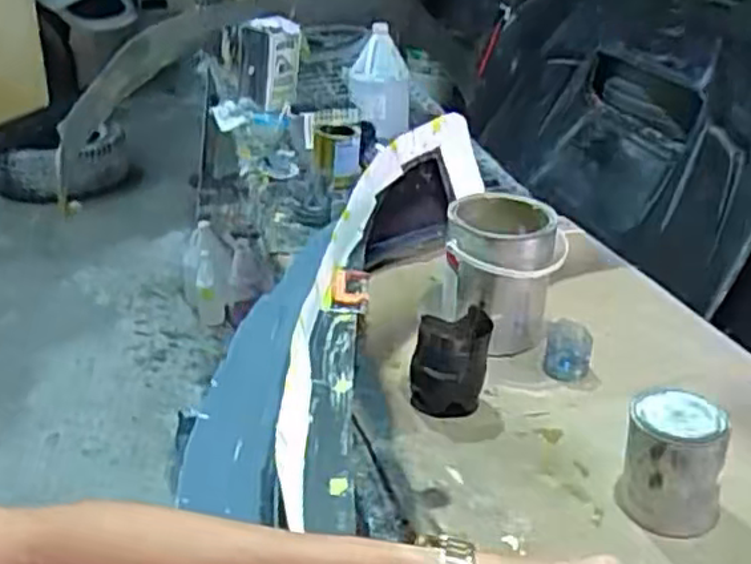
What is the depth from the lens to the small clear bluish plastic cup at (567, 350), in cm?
115.9
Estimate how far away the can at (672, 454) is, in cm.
89.0
